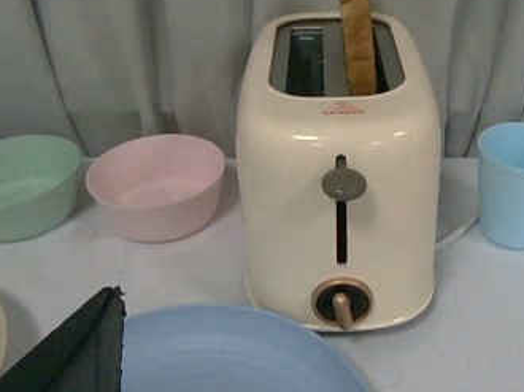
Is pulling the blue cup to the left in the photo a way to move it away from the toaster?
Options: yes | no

no

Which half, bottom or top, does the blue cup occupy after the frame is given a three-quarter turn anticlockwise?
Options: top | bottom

bottom

